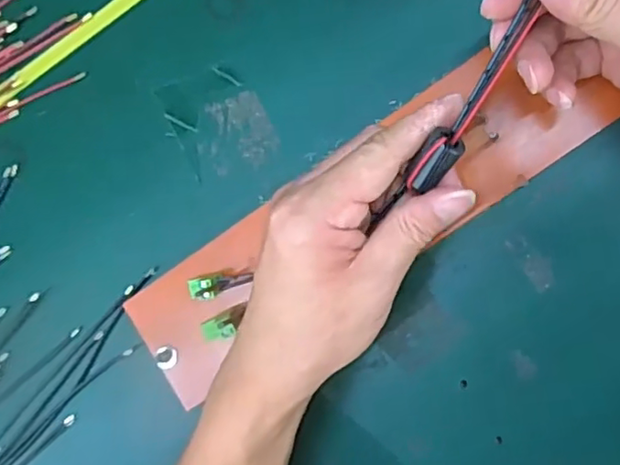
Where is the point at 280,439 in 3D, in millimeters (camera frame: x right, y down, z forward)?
(-10, 96, 301)

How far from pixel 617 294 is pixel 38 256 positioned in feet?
1.111

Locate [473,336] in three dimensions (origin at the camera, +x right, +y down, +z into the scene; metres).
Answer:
(0.092, 0.057, 0.323)

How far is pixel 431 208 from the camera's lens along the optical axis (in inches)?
10.35

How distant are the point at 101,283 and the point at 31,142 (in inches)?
3.82

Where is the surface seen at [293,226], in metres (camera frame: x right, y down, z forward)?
(-0.005, -0.003, 0.255)

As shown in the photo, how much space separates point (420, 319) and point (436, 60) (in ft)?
0.476

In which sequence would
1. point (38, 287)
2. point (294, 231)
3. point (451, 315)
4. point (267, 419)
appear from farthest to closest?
point (38, 287) → point (451, 315) → point (267, 419) → point (294, 231)

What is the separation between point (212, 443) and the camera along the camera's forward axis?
295 millimetres

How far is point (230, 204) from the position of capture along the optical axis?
0.361m

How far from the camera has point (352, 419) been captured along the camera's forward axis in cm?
34.5

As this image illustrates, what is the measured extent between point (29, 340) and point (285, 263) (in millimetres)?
216

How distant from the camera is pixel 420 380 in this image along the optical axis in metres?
0.333

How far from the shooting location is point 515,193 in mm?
303

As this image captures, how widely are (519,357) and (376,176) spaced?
0.446ft

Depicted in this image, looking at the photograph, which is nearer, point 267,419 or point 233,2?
point 267,419

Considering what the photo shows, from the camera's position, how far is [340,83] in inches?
13.18

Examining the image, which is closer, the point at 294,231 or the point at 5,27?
the point at 294,231

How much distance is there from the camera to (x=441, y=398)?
1.082ft

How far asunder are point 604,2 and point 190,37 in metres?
0.244

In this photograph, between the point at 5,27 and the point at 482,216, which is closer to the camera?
the point at 482,216

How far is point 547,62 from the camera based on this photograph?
9.08 inches

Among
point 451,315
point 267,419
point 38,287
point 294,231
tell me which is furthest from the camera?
point 38,287
